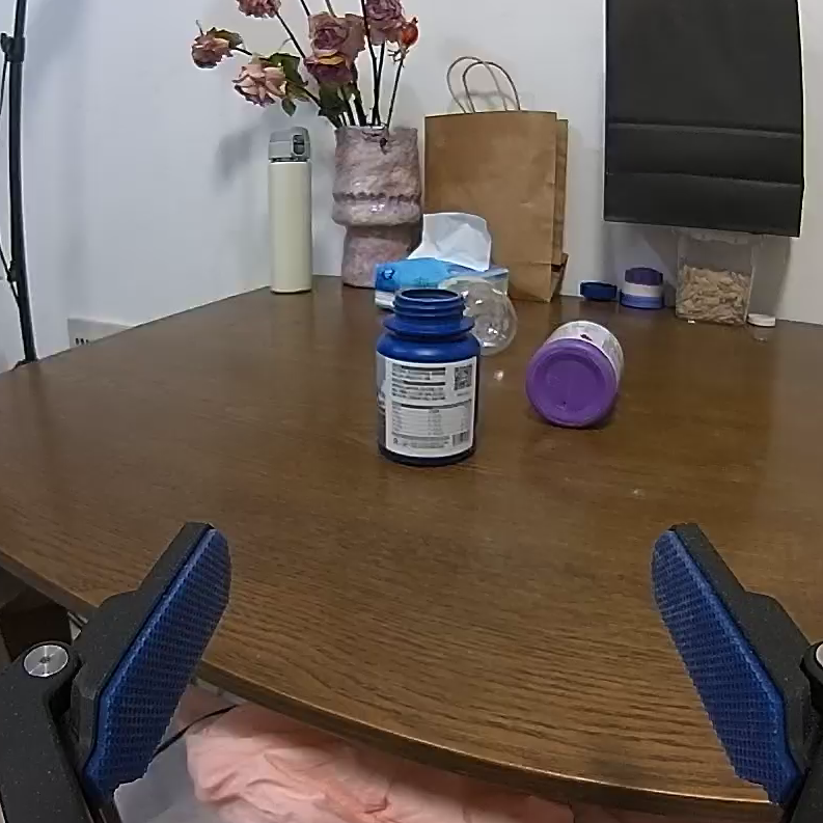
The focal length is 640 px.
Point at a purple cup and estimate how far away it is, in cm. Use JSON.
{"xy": [577, 374], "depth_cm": 41.6}
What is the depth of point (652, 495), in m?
0.337
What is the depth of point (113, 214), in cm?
120.9
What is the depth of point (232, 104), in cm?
104.0
